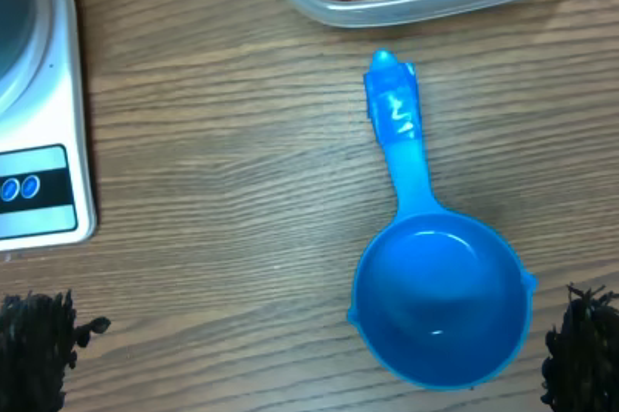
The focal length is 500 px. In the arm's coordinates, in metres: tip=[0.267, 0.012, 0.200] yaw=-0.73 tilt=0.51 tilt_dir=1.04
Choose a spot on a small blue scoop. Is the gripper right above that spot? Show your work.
Small blue scoop: pixel (444, 286)
Going straight down, the gripper lands at: (359, 223)
Gap right in the picture ≈ 0.049 m
Gap up in the picture ≈ -0.032 m
Picture right, in the arm's axes = (cos(yaw), sin(yaw)) = (cos(-0.73), sin(-0.73)) = (0.745, -0.667)
Picture up, in the arm's axes = (-sin(yaw), cos(yaw)) = (0.667, 0.745)
Move = gap right * picture right + gap up * picture up = 0.049 * (0.745, -0.667) + (-0.032) * (0.667, 0.745) = (0.015, -0.057) m
New position = tip + move = (0.267, 0.012) + (0.015, -0.057) = (0.282, -0.045) m
Distance to move = sqrt(0.015^2 + (-0.057)^2) = 0.059 m
Lined up (within 0.02 m)? 0.059 >= 0.02, so no
